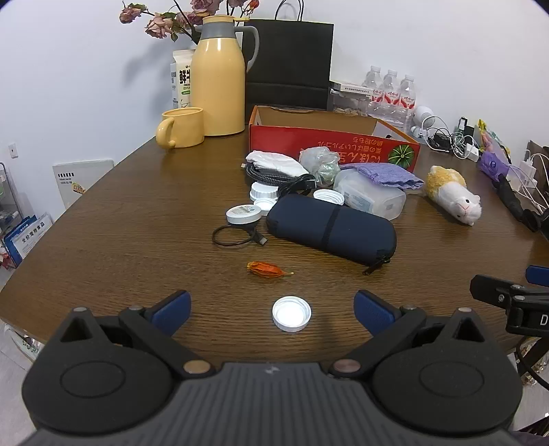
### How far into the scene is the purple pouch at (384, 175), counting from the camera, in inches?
approx. 12.4in

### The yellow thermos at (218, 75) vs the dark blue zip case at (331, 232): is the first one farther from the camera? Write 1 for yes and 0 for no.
1

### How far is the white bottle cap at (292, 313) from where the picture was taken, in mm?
approx. 191mm

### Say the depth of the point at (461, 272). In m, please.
approx. 0.240m

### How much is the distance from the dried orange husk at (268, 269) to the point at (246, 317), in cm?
approx. 4.8cm

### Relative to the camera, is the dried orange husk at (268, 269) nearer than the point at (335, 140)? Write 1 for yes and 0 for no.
1

